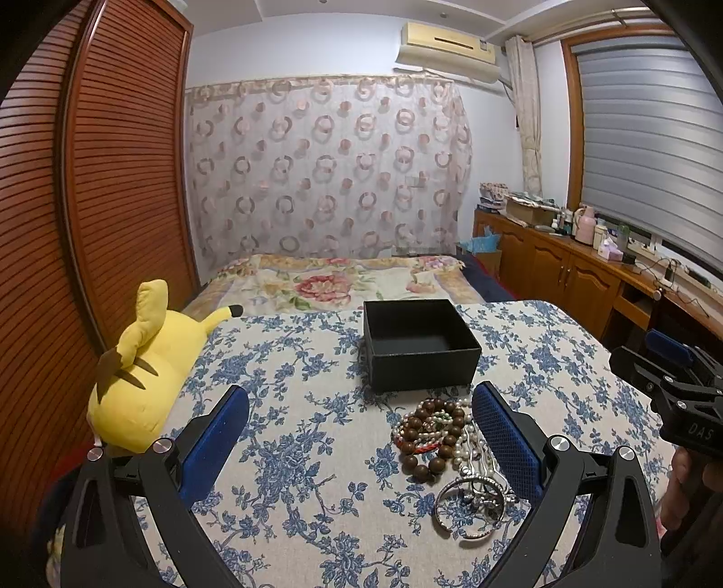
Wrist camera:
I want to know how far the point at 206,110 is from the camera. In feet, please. 5.0 ft
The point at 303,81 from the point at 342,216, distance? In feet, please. 3.9 ft
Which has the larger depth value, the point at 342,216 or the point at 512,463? The point at 342,216
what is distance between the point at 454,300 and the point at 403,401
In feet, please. 3.0 ft
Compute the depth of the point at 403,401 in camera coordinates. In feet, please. 1.0 ft
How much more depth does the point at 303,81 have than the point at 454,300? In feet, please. 1.4 ft
